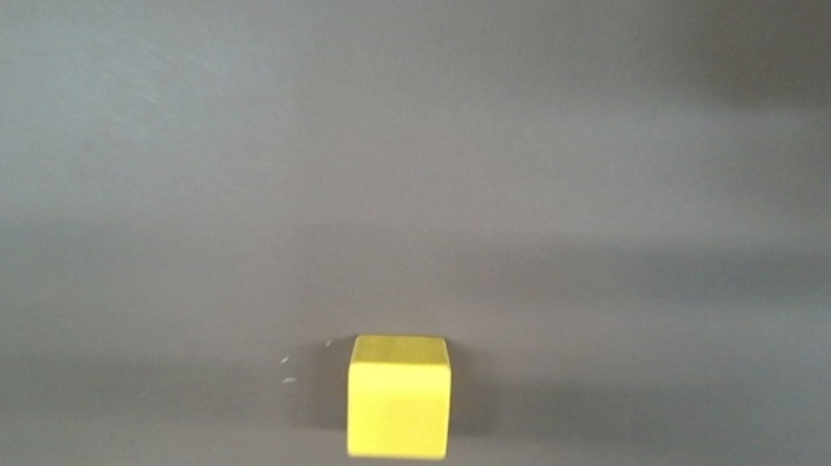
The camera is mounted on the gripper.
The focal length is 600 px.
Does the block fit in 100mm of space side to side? Yes.
